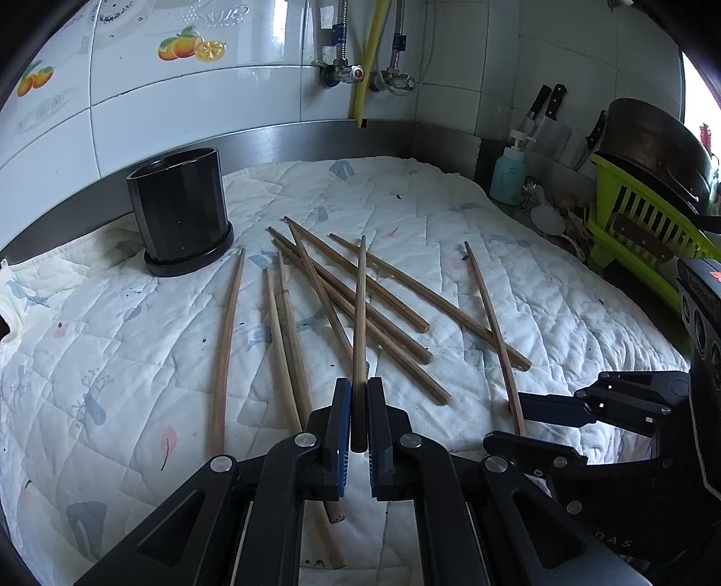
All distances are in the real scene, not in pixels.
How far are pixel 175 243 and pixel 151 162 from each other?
0.153 m

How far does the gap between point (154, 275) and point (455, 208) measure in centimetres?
42.1

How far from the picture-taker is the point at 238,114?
305 mm

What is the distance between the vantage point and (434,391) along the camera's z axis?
0.164 metres

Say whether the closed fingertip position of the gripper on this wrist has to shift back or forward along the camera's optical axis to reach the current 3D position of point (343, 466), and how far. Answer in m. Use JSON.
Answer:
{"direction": "back", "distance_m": 0.055}

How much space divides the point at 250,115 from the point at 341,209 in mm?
220

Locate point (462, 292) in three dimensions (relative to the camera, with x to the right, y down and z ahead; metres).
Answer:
(0.092, -0.019, 0.243)

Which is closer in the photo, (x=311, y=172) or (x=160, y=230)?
(x=160, y=230)

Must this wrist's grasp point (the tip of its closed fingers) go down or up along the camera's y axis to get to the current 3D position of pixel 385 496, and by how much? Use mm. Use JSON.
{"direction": "down", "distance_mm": 18}

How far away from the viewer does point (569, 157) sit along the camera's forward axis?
0.490 m

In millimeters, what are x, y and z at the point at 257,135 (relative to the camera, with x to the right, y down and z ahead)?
(-154, -262, 327)

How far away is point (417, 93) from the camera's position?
1.675ft

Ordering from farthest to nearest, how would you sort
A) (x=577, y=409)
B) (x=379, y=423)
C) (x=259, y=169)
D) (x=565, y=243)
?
(x=565, y=243) > (x=259, y=169) > (x=577, y=409) > (x=379, y=423)

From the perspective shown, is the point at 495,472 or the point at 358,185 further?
the point at 358,185

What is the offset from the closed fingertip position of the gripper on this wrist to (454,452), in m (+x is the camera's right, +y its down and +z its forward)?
(0.053, 0.044, 0.006)

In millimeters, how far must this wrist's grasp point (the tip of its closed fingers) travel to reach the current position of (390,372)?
50

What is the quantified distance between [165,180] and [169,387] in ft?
0.579

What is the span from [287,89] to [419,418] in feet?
1.588

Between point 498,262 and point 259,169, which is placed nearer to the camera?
point 498,262

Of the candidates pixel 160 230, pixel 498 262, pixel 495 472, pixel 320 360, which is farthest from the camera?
pixel 498 262

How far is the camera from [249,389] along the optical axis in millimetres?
160

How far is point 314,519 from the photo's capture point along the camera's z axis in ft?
0.347

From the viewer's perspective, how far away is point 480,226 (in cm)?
35.7

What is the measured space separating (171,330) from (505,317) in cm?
28.2

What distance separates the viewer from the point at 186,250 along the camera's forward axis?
0.772ft

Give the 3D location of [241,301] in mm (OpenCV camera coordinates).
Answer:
(-100, -10, 217)

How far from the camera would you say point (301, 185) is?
1.284 ft
